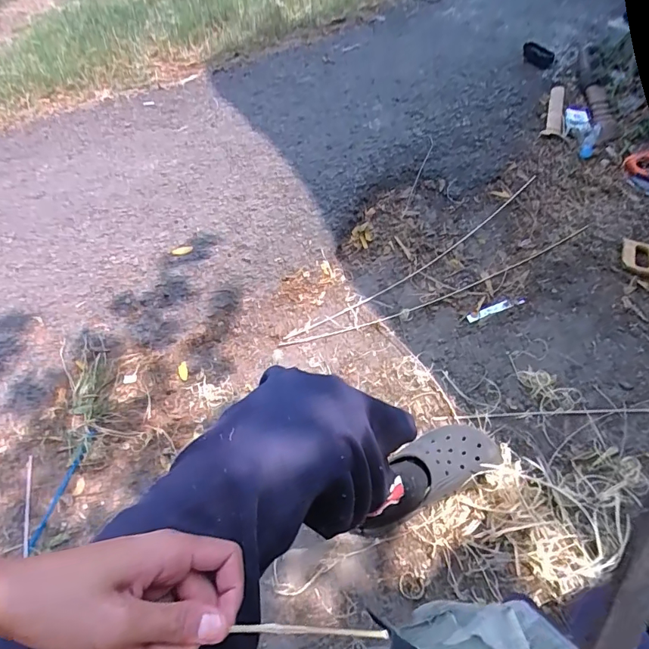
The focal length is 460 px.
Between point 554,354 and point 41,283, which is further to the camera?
point 41,283

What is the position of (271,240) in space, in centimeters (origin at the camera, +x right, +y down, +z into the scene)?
(-14.4, -22.8, 123.0)

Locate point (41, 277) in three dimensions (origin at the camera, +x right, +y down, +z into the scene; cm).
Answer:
(-74.9, -12.5, 120.9)

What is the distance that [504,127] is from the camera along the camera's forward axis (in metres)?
1.465

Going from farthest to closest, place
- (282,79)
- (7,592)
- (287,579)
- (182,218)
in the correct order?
(282,79) → (182,218) → (287,579) → (7,592)

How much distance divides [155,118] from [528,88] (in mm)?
1373

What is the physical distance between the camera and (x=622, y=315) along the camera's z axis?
3.553 ft

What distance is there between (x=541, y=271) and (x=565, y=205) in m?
0.269

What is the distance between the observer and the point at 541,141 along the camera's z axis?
1.419 meters

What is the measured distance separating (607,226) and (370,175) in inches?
26.41

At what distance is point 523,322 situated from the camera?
109.0 cm

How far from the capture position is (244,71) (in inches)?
76.02

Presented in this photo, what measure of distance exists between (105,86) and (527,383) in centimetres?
243.2

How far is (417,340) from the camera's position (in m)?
1.082

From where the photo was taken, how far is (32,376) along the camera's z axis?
3.404 feet

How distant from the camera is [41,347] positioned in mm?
1071

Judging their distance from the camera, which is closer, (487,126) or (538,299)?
(538,299)

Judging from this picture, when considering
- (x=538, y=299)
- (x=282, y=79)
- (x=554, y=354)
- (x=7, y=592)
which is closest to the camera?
(x=7, y=592)

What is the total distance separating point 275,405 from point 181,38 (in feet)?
7.620

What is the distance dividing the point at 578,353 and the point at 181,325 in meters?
0.927

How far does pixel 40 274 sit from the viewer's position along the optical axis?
1211mm

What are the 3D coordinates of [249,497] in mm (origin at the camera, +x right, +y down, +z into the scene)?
(-55, 128, 338)

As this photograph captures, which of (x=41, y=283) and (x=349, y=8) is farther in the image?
(x=349, y=8)
